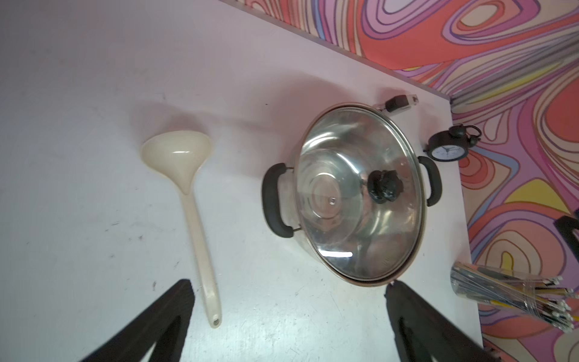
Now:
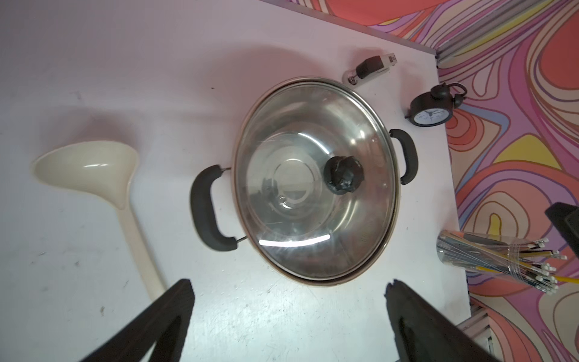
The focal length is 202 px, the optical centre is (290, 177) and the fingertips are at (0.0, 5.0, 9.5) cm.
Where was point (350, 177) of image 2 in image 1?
[392, 188]
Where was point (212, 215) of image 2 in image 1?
[278, 204]
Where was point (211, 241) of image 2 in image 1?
[276, 226]
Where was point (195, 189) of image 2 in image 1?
[266, 179]
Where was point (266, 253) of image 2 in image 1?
[314, 245]
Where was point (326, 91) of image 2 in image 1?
[367, 117]
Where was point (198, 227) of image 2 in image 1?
[266, 213]
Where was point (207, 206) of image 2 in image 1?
[274, 195]
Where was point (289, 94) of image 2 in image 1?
[338, 115]
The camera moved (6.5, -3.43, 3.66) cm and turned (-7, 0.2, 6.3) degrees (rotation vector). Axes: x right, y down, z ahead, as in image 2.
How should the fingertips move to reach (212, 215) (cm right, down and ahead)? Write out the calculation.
Same point in image 1: (278, 204)
Lens distortion: small
With the camera's turn undone = (278, 204) rotated by (7, -0.2, -6.3) degrees = (279, 180)
Disparity in x = 279 - 212 = 67 px
Pixels from centre = 279 - 290 = -11 px
Depth = (focal length * move right - pixels from centre * move ahead) / disparity = (202 * 6.5 - (-11) * 3.66) / 67 = (1313 - (-40.26)) / 67 = 1353.26 / 67 = 20.2 cm
Right of the camera: about -7.7 cm
Down from the camera: about 3.5 cm
Offset = (right, down, depth) - fingertips = (-7.7, 3.5, 20.2) - (0.0, 5.0, 9.5) = (-7.7, -1.5, 10.7) cm
Between the fingers? no
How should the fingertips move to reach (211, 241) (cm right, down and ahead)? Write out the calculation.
Same point in image 1: (276, 226)
Lens distortion: small
With the camera's turn undone = (276, 226) rotated by (7, -0.2, -6.3) degrees = (280, 202)
Disparity in x = 280 - 211 = 69 px
Pixels from centre = 280 - 290 = -10 px
Depth = (focal length * move right - pixels from centre * move ahead) / disparity = (202 * 6.5 - (-10) * 3.66) / 69 = (1313 - (-36.6)) / 69 = 1349.6 / 69 = 19.6 cm
Right of the camera: about -7.6 cm
Down from the camera: about 5.8 cm
Offset = (right, down, depth) - fingertips = (-7.6, 5.8, 19.6) - (0.0, 5.0, 9.5) = (-7.6, 0.8, 10.1) cm
Between the fingers? no
